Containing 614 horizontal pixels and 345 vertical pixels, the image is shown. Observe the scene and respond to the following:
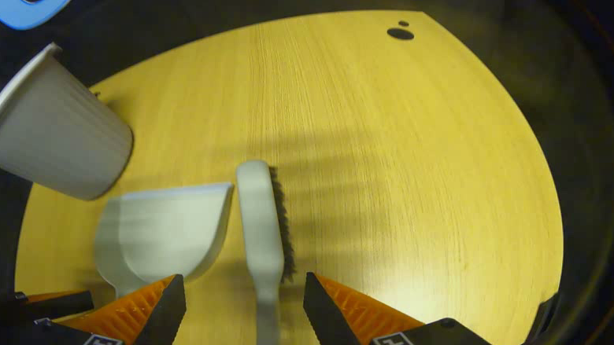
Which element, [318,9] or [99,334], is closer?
[99,334]

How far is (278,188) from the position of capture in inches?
11.24

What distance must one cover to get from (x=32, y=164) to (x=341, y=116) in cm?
41.7

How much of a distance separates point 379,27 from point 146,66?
54.6cm

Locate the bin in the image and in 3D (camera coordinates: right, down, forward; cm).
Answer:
(52, 130), at (-29.2, -6.7, 17.8)

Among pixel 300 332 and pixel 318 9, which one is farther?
pixel 318 9

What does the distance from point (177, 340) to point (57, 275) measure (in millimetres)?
284

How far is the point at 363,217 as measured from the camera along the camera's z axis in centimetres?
26.3

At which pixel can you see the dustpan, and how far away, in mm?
(162, 232), 258 mm

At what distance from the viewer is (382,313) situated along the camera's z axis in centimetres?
10.0

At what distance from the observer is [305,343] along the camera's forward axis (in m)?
0.200

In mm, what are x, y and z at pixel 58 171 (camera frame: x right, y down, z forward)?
(-323, -8, 211)

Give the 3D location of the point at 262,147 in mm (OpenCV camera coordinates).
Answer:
(-56, -37, 314)

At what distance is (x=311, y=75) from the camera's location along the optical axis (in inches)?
14.62

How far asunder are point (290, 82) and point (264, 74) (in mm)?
52

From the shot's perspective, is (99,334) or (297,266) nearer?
(99,334)

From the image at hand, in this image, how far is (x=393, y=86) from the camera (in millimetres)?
349

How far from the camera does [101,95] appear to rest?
1.456 ft

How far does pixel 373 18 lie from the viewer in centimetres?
46.3

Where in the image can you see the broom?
[262,236]
